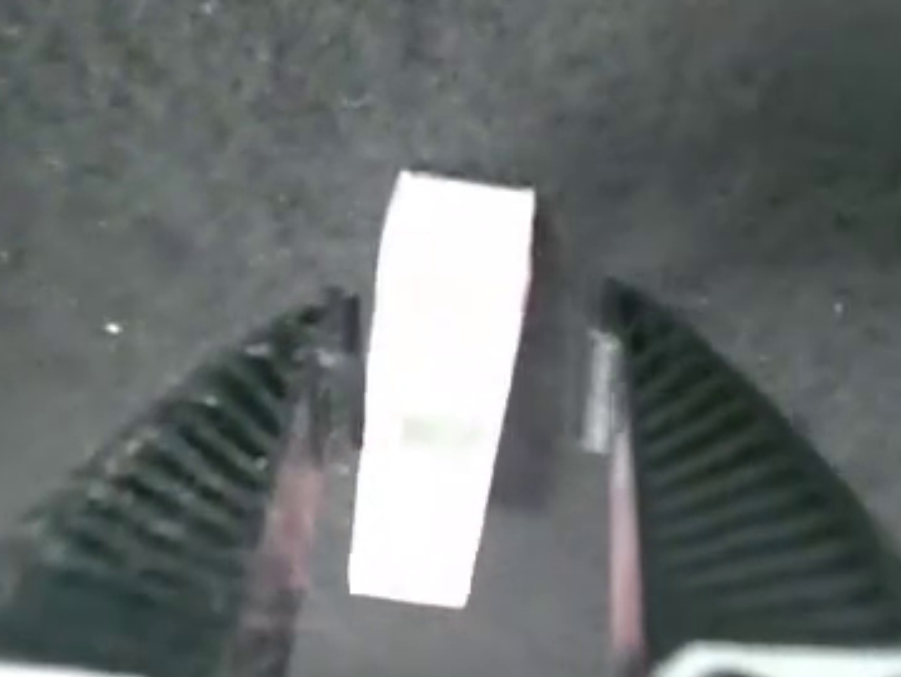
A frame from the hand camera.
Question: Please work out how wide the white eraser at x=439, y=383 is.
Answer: approximately 1.6 cm

